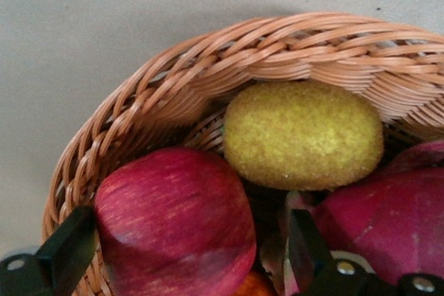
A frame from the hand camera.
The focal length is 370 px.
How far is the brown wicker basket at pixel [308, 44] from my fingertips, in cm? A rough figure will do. My estimate: 10 cm.
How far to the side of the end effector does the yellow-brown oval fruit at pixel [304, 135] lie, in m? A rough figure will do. 0.04 m right.
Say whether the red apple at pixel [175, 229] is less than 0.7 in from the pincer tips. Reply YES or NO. NO.
